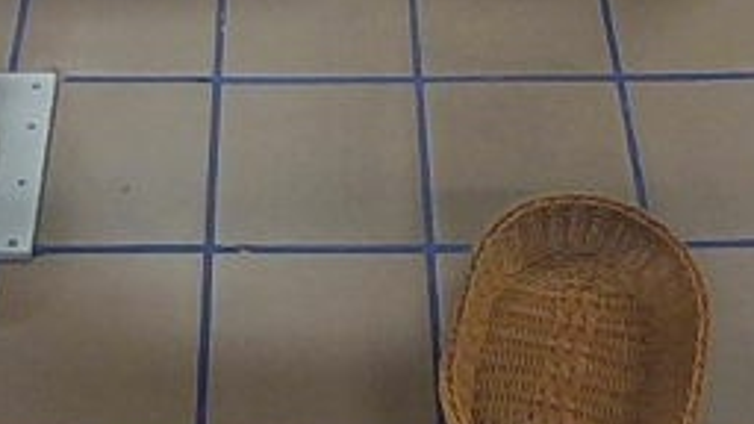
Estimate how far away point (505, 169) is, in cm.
123.4
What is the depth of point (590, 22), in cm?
134.4
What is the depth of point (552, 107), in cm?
127.3
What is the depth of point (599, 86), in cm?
129.4
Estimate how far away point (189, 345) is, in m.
1.123
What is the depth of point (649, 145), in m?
1.251
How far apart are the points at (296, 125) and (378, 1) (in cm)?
21.9
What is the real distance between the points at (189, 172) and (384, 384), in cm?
33.8
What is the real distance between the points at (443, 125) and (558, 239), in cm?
20.9
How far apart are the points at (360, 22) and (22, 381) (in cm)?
60.5
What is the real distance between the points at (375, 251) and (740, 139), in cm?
45.1
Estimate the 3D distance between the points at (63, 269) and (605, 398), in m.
0.582
